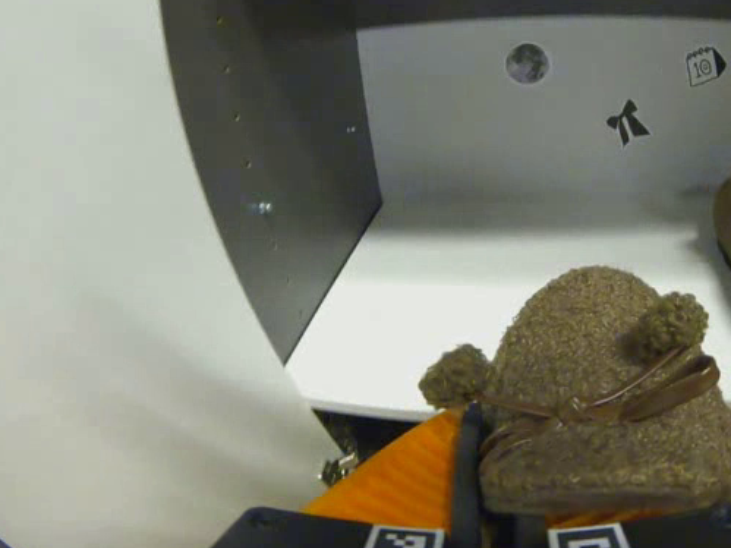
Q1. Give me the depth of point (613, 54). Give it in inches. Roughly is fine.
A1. roughly 12 inches

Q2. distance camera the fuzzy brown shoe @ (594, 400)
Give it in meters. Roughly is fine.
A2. roughly 0.11 meters

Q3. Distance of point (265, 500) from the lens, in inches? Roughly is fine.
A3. roughly 10 inches

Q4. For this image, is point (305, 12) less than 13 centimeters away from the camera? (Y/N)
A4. N

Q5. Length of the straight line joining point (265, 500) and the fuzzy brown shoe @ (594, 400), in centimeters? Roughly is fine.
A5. roughly 22 centimeters

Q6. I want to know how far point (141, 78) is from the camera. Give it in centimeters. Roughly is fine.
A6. roughly 16 centimeters

